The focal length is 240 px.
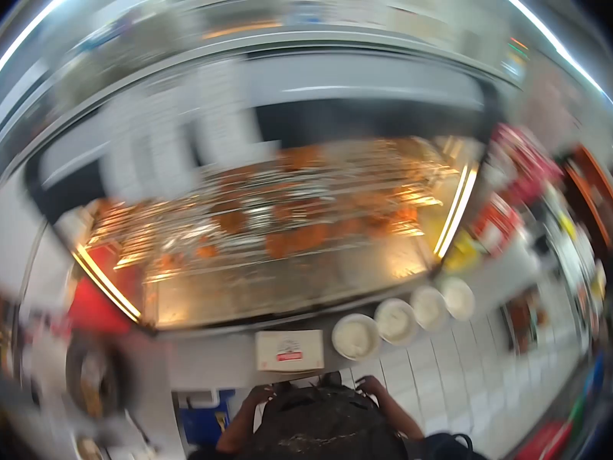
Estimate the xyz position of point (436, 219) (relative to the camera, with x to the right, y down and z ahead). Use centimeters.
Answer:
(39.2, -3.3, 63.4)

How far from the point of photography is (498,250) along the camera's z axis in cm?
74.0

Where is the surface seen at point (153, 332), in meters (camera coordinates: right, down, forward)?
(-0.413, 0.276, 0.498)

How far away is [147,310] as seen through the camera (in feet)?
1.748

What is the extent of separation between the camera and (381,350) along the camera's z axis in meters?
1.236

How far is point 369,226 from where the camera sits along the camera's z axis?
613mm

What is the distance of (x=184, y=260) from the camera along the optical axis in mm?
558

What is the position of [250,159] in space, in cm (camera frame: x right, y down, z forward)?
(-6.2, -7.9, 25.0)

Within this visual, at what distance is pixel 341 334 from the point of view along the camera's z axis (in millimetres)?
583

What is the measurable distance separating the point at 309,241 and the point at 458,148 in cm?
42.3

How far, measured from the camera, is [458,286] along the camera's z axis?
0.653 m

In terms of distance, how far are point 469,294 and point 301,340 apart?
56.0cm

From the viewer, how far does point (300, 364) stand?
1.760 ft

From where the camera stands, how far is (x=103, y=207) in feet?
1.171
